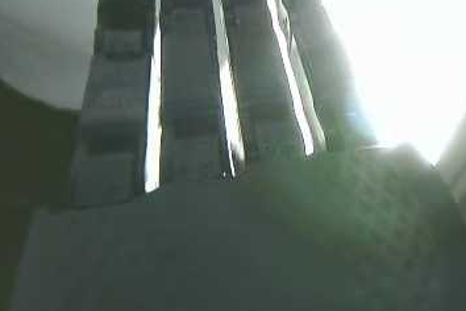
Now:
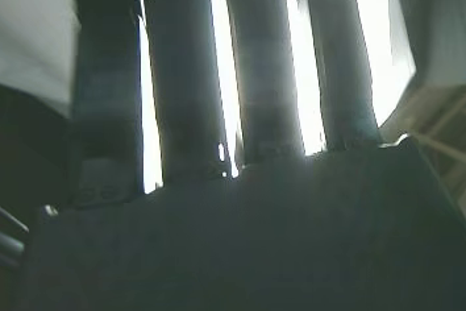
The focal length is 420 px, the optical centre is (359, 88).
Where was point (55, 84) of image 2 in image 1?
hidden
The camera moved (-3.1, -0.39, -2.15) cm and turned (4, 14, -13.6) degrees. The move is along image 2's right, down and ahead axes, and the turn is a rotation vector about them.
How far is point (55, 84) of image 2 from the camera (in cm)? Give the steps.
Same point in image 1: hidden, so can't triangulate
Depth by eye ≈ 50.9 cm
